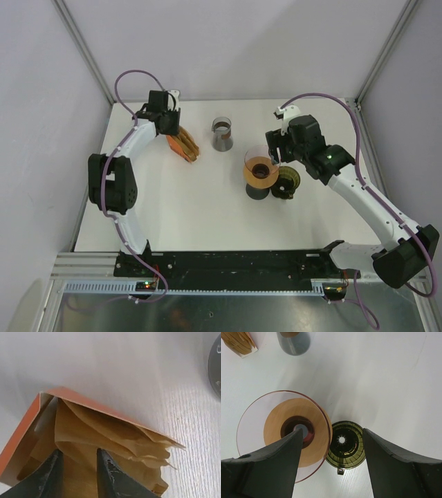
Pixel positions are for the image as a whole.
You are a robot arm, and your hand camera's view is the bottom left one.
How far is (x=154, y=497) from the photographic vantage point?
84 mm

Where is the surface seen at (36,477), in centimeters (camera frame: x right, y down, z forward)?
(-2.8, 2.4, 9.8)

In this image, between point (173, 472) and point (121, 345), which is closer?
point (121, 345)

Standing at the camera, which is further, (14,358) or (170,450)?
(170,450)

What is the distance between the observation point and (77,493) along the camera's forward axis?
6.39 inches

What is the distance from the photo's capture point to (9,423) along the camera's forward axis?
0.822ft

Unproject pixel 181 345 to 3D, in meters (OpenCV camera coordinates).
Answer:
(0.067, -0.066, 0.263)

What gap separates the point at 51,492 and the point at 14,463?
5.1 centimetres

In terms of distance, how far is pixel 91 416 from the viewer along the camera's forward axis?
173mm

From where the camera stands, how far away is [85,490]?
16.5 centimetres

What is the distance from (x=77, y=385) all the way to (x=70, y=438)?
11.0cm

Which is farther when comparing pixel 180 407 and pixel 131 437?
pixel 180 407

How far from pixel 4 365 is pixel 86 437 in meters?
0.132

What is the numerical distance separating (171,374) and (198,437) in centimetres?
6.9

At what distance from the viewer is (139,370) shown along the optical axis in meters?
0.261

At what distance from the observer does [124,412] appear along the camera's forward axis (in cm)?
26.4

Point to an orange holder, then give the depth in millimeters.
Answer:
[16,450], 133 millimeters

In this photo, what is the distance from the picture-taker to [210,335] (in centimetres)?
26.6
